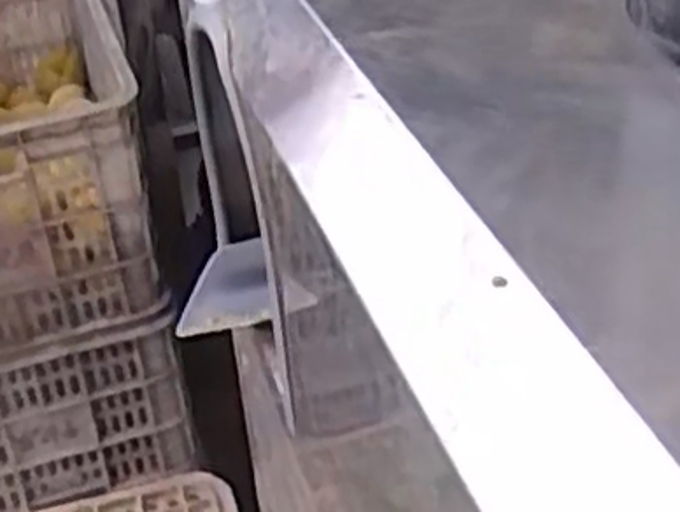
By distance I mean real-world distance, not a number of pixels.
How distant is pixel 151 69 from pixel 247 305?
0.653 metres

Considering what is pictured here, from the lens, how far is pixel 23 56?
1.554 metres

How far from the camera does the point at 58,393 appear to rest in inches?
51.10

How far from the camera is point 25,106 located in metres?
1.442

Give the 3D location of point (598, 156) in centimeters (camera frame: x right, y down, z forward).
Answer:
(8.9, -3.4, 39.9)

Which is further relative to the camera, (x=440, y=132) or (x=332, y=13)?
(x=332, y=13)

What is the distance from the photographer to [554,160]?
39.4cm

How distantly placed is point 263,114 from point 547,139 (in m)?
0.152

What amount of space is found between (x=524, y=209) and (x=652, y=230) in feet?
0.132

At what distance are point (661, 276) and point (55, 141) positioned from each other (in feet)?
2.893

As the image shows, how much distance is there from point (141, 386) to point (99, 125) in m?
0.340

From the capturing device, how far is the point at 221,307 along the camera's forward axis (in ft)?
2.332

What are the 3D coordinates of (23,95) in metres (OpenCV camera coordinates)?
(-0.415, -0.210, 1.472)

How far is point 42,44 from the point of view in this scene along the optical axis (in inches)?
60.77

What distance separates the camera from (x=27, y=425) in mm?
1304

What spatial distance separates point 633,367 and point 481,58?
0.197 meters

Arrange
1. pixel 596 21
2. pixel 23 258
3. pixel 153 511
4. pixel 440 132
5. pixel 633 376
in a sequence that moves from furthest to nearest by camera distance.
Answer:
pixel 23 258 → pixel 153 511 → pixel 596 21 → pixel 440 132 → pixel 633 376

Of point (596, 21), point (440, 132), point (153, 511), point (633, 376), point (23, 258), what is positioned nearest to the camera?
point (633, 376)

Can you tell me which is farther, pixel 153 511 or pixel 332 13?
pixel 153 511

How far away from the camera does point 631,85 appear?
0.447m

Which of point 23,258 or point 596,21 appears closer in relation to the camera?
point 596,21

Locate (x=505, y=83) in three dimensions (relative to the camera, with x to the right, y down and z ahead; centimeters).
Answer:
(6.4, -6.7, 44.4)

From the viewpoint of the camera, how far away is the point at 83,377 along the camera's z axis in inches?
51.02
